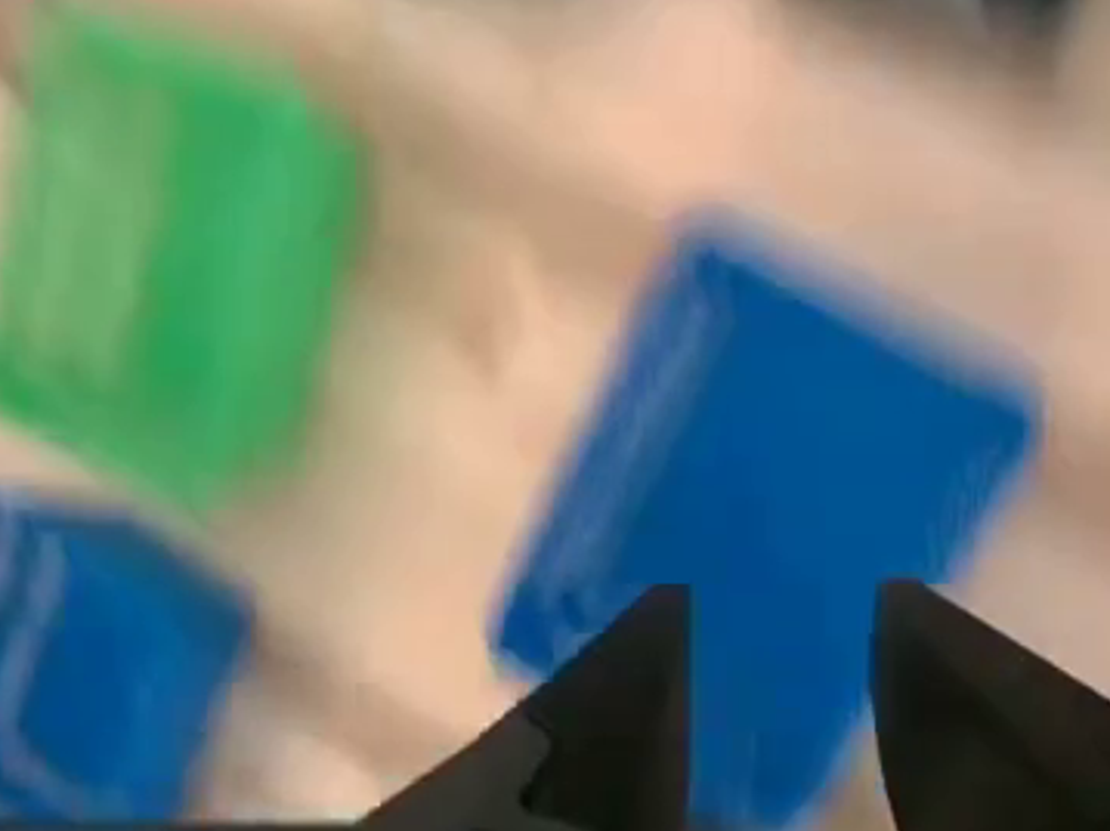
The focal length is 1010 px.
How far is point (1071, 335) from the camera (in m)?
0.307
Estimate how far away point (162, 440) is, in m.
0.387
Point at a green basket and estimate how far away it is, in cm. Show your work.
Position in the image: (177, 245)
Endpoints: (100, 464), (223, 49)
Apparent size = √((223 - 100)² + (464 - 49)²) = 433 px
Real size ≈ 16.8 cm
Distance = focal length × real size / apparent size = 1010 × 16.8 / 433 = 39.2 cm
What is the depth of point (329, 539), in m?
0.405
